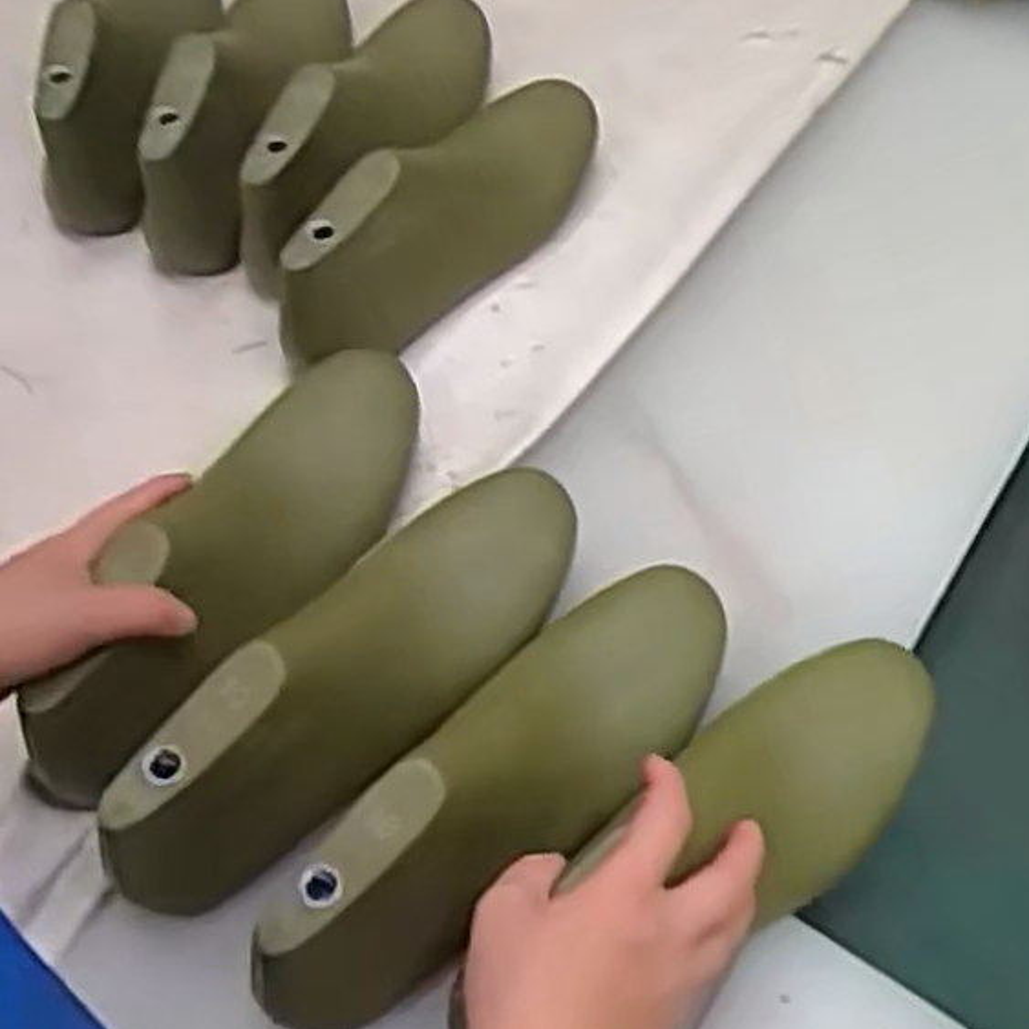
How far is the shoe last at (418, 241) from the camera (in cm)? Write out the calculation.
Opposite edges: (281, 339), (594, 106)
True span ≈ 22.6 cm
Span in the image = √((594 − 281)² + (339 − 106)²) = 390 px
Focal length ≈ 1260 px
Depth = focal length × true span ÷ span in the image = 1260 × 22.6 ÷ 390 = 73.0 cm
